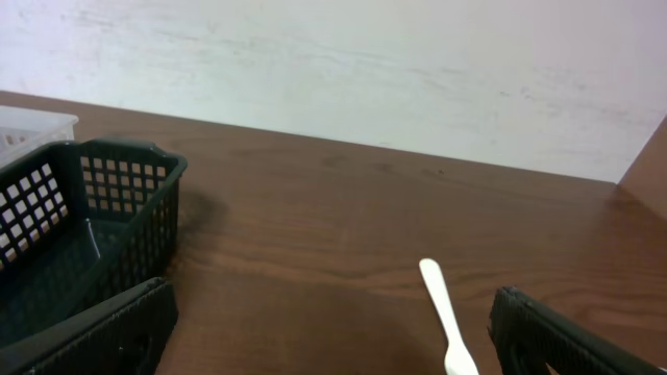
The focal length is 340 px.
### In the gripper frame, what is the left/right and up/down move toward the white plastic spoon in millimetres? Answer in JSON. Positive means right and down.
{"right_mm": 104, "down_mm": 168}

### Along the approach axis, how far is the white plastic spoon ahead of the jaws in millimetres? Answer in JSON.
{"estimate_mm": 118}

